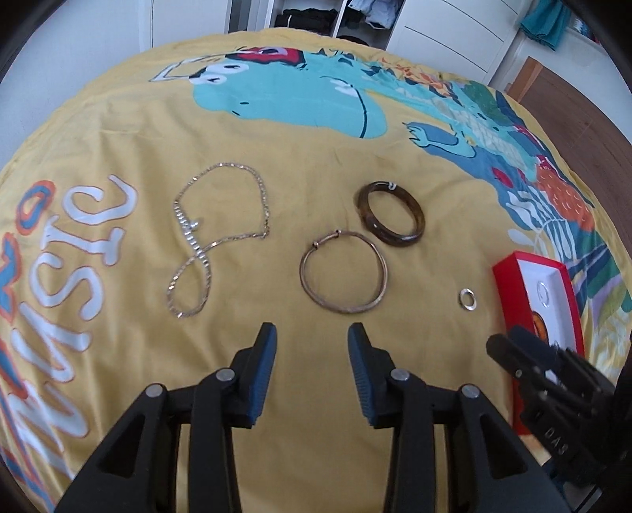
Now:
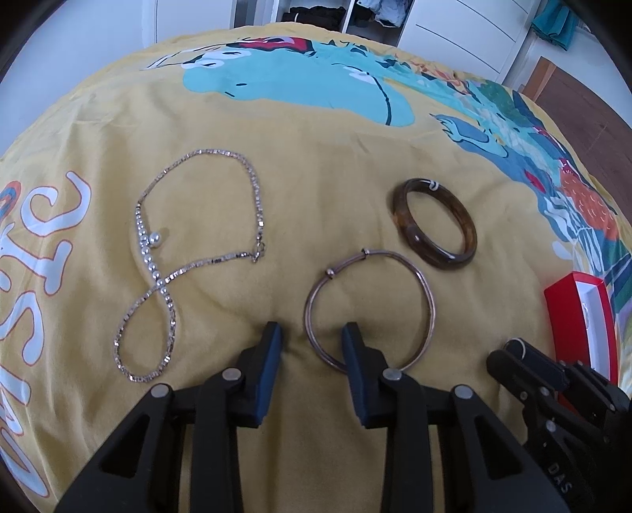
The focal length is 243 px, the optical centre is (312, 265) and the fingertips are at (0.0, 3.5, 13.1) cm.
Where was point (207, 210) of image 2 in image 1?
[229, 206]
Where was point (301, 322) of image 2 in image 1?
[297, 275]
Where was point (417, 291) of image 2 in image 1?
[374, 259]
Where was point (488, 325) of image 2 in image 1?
[433, 286]
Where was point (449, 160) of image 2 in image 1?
[411, 164]
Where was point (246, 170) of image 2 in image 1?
[256, 179]
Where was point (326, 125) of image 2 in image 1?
[311, 142]
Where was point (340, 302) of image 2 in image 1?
[322, 264]
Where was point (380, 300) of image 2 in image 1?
[349, 263]
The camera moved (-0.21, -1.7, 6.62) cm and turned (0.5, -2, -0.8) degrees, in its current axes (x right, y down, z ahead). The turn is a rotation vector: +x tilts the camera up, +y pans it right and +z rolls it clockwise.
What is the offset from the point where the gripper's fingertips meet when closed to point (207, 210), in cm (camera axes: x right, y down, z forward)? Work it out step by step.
In image 1: (229, 206)
Lens distortion: too large to triangulate
Estimated depth ≈ 12.4 cm
Right of the camera ≈ -5.9 cm
Down from the camera ≈ -3.1 cm
Offset = (right, down, depth) - fingertips = (-5.9, -3.1, 12.4) - (0.0, 3.5, 13.1) = (-5.9, -6.6, -0.7) cm
Between the fingers? no
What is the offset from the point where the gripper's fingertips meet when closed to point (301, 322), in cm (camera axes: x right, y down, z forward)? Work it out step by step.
In image 1: (297, 275)
Lens distortion: small
Without the rotation = (297, 275) rotated by (-0.5, 2, 0.8) degrees = (305, 277)
Shift in y = 277 - 322 = -45 px
Pixels from centre = 277 - 265 = 12 px
Depth = (focal length × move down - pixels from centre × move ahead) / shift = (243 × (-1.7) - 12 × 6.62) / (-45) = (-413.1 - 79.44) / (-45) = -492.54 / (-45) = 10.9 cm
Right of the camera = (x - centre x) × depth / focal length = (301 - 312) × 10.9 / 243 = -0.5 cm
Down from the camera = (y - centre y) × depth / focal length = (322 - 265) × 10.9 / 243 = 2.6 cm
Offset = (right, down, depth) - fingertips = (-0.5, 2.6, 10.9) - (0.0, 3.5, 13.1) = (-0.5, -0.9, -2.2) cm
Between the fingers? maybe
